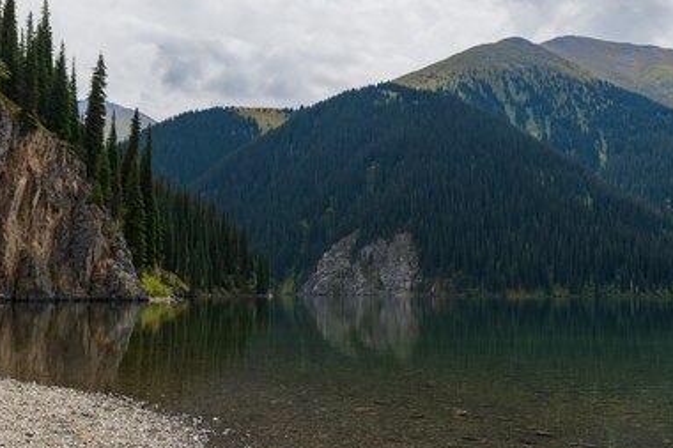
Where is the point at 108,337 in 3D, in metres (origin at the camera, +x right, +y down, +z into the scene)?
(-17.58, 8.76, 54.81)

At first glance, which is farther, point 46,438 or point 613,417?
point 613,417

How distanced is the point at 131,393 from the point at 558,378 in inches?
942

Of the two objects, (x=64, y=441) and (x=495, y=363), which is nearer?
(x=64, y=441)

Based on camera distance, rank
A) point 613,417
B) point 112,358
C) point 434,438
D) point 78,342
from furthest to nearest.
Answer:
point 78,342 → point 112,358 → point 613,417 → point 434,438

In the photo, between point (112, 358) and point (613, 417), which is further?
point (112, 358)

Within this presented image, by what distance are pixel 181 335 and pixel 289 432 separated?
3501 centimetres

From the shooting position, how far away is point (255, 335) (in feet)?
209

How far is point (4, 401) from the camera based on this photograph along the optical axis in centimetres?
2601

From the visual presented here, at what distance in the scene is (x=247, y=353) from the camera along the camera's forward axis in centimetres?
4891

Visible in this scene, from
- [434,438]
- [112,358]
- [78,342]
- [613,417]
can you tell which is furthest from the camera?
[78,342]

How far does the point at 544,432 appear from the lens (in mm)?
26004

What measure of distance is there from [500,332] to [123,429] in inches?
2409

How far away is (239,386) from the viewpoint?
34.6m

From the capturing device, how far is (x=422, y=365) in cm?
4625

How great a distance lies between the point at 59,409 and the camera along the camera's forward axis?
2571cm

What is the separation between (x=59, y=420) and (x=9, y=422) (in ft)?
5.82

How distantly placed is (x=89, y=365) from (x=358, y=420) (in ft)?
60.5

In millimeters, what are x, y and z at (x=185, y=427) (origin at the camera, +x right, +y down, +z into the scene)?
(-5299, 7130, 24874)

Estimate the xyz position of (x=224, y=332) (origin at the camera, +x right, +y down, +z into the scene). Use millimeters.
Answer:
(-10175, 9780, 64181)

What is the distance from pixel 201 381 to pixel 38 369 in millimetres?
8642

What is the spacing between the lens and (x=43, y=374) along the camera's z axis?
35029 millimetres

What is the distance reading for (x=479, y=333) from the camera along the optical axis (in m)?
75.8
